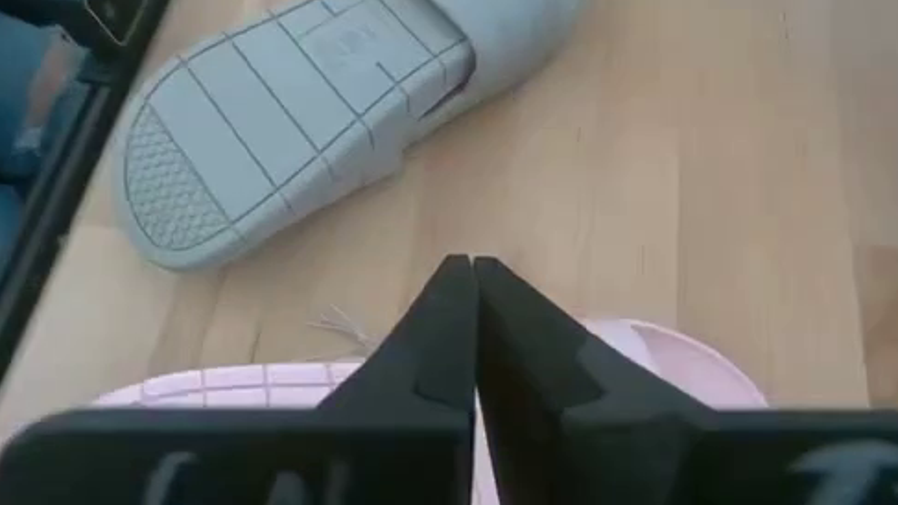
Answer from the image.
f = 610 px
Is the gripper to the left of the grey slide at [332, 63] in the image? no
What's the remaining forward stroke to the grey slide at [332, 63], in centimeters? 20.9 centimeters
